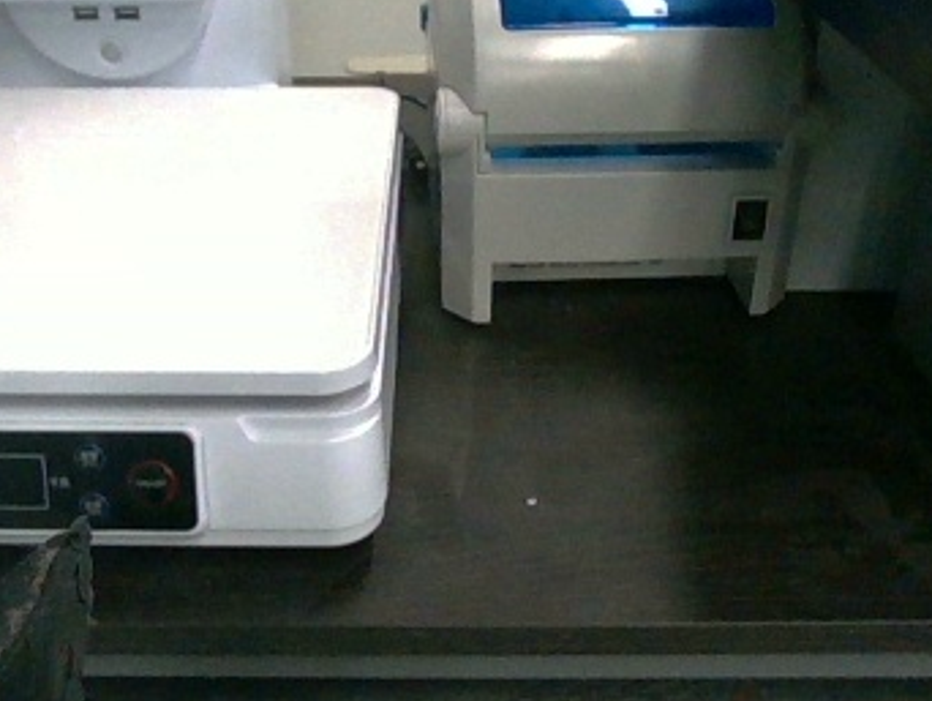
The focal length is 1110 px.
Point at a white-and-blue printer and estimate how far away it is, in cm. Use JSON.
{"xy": [614, 55], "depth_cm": 48.9}
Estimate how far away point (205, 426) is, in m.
0.37
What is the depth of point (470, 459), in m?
0.46
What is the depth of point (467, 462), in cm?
46.2
